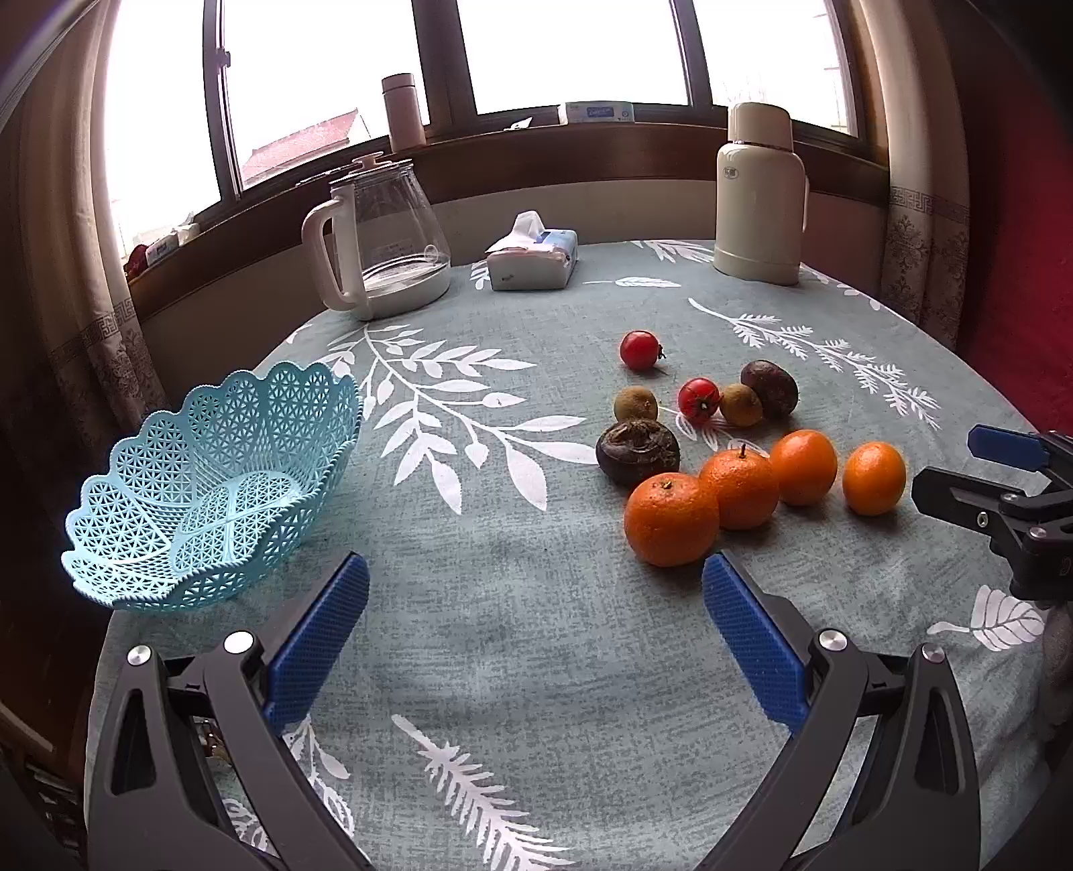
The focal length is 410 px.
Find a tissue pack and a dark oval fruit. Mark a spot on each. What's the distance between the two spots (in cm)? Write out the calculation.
Tissue pack: at (530, 258), depth ≈ 43.9 cm
Dark oval fruit: at (638, 449), depth ≈ 19.8 cm
Offset across the image ≈ 21.8 cm
Depth offset = 43.9 - 19.8 = 24.1 cm
Straight-line distance = sqrt(offset across the image^2 + depth offset^2) = sqrt(21.8^2 + 24.1^2) = 32.5 cm
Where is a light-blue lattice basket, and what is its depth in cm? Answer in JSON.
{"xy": [202, 500], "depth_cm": 21.6}
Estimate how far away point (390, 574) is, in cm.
17.2
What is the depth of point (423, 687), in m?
0.131
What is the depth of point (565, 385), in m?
0.288
